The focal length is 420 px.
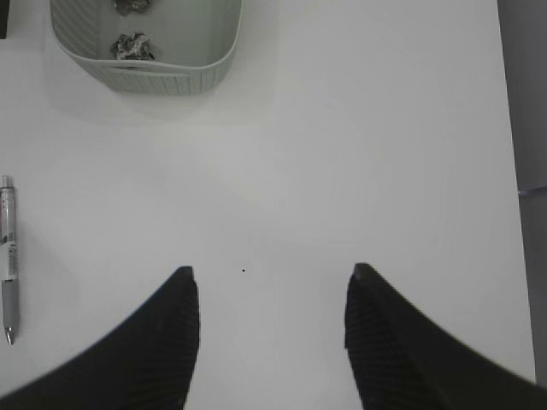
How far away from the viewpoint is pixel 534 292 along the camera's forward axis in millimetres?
614

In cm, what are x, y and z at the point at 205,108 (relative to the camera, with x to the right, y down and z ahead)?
(-7.2, -8.2, 43.2)

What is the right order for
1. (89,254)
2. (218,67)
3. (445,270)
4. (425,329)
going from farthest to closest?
(445,270), (89,254), (218,67), (425,329)

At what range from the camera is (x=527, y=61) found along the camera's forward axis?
0.58m

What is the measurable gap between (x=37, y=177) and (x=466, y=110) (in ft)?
1.47

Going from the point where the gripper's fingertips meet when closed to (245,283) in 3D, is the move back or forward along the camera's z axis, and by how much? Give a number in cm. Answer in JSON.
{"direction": "forward", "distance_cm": 29.0}

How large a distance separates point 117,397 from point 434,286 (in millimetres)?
424

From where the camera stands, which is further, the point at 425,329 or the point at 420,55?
the point at 420,55

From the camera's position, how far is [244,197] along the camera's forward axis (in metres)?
0.42

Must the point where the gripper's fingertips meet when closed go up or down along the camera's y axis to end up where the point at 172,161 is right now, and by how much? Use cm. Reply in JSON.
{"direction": "up", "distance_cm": 5.2}

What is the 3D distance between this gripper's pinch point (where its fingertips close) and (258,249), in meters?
0.30

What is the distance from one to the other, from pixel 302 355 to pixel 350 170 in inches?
7.56

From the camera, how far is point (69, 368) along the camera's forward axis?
0.07 m

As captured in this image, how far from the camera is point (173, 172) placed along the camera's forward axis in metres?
0.42

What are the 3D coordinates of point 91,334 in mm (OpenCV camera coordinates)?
(-168, 133, 387)

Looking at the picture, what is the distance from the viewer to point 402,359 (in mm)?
75

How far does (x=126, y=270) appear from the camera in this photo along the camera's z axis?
1.309ft

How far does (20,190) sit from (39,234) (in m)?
0.04

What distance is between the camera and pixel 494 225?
453 mm

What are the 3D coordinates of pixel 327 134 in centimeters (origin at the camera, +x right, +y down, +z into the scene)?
(5.6, -5.8, 44.4)

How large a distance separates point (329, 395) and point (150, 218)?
0.796 ft

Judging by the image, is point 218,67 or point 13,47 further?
point 13,47

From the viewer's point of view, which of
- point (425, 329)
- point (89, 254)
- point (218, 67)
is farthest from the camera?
point (89, 254)

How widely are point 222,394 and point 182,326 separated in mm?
339

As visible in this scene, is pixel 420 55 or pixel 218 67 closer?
pixel 218 67

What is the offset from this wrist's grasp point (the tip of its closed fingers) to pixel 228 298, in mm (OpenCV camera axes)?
(-44, 81, 286)

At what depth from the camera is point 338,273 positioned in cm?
42.4
